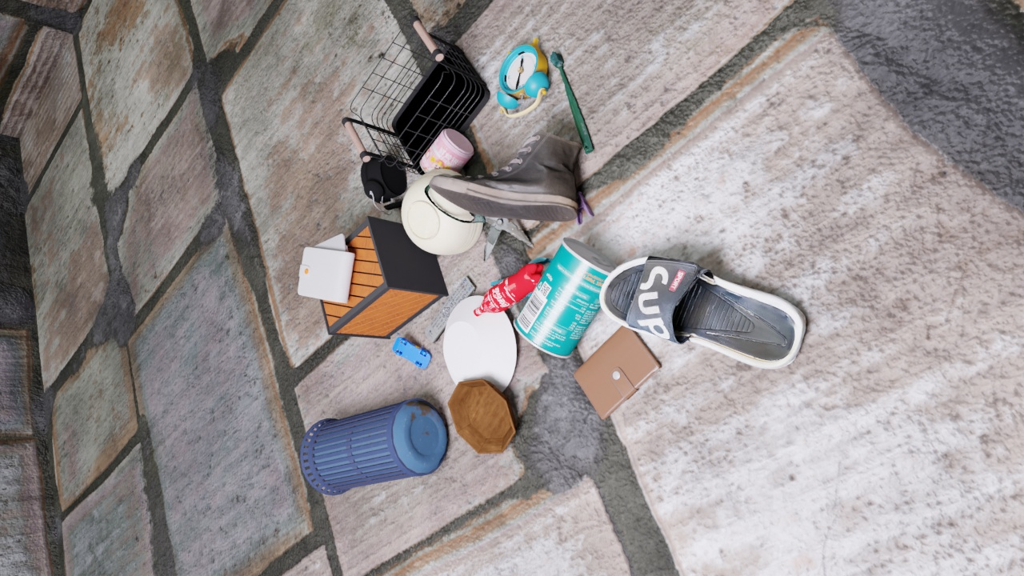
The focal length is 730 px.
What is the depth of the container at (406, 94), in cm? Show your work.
Edge pixels: (457, 46), (372, 159)
True size parallel to the image plane ≈ 25.3 cm
Size in the image = √((457 − 372)² + (159 − 46)²) = 141 px
Distance = focal length × true size / size in the image = 730 × 25.3 / 141 = 131.0 cm
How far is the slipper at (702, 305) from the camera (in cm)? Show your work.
Edge pixels: (605, 279), (804, 338)
True size parallel to the image plane ≈ 26.1 cm
Size in the image = √((804 − 605)² + (338 − 279)²) = 208 px
Distance = focal length × true size / size in the image = 730 × 26.1 / 208 = 91.6 cm
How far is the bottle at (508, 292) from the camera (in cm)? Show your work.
Edge pixels: (474, 315), (543, 266)
True size parallel to the image plane ≈ 13.1 cm
Size in the image = √((543 − 474)² + (315 − 266)²) = 85 px
Distance = focal length × true size / size in the image = 730 × 13.1 / 85 = 112.5 cm
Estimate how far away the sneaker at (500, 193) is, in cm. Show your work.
Edge pixels: (432, 178), (581, 181)
True size parallel to the image plane ≈ 22.9 cm
Size in the image = √((581 − 432)² + (181 − 178)²) = 149 px
Distance = focal length × true size / size in the image = 730 × 22.9 / 149 = 112.2 cm
